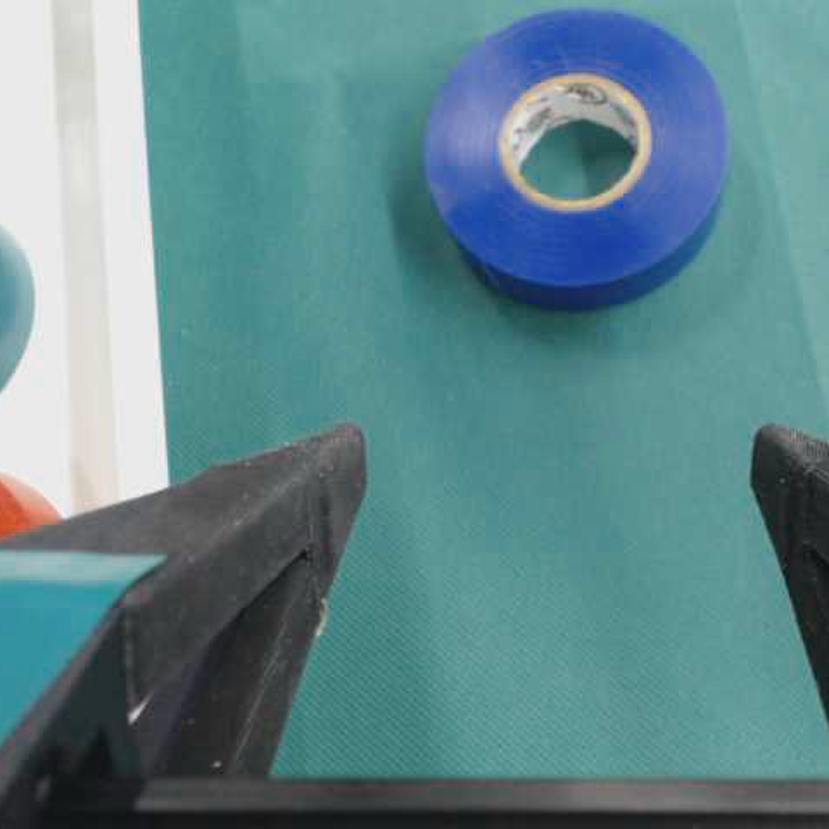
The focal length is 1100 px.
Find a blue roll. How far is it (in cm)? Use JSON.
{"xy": [612, 69], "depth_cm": 26.5}
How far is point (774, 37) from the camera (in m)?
0.29
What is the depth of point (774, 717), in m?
0.24
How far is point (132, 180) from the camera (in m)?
0.24
